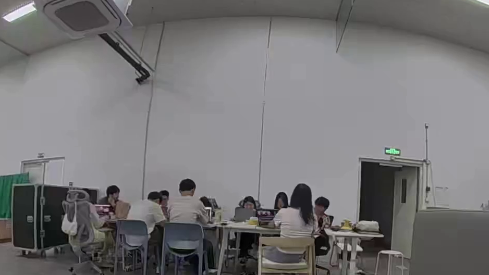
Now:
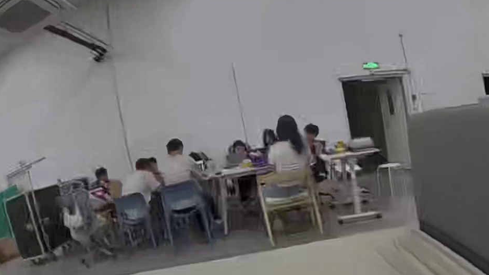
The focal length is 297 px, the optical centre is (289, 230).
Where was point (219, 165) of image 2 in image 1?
[226, 216]
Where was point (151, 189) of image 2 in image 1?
[156, 221]
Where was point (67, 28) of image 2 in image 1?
[120, 41]
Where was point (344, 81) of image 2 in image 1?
[363, 161]
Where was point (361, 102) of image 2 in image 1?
[376, 185]
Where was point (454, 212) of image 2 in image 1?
out of view
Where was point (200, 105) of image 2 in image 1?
[223, 153]
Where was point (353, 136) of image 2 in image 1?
[361, 217]
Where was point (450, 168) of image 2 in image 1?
[447, 269]
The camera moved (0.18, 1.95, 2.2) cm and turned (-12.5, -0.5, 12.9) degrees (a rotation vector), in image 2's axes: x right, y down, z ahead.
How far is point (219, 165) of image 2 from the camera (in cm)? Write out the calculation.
Match in image 1: (226, 216)
Lens distortion: small
With the camera's turn undone = (226, 216) rotated by (12.5, 0.5, -12.9) degrees = (218, 165)
Shift in x = 218 − 219 = -1 px, too small to triangulate
Depth ≈ 588.4 cm
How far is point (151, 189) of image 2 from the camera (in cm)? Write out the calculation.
Match in image 1: (156, 221)
Lens distortion: too large to triangulate
Depth ≈ 348.2 cm
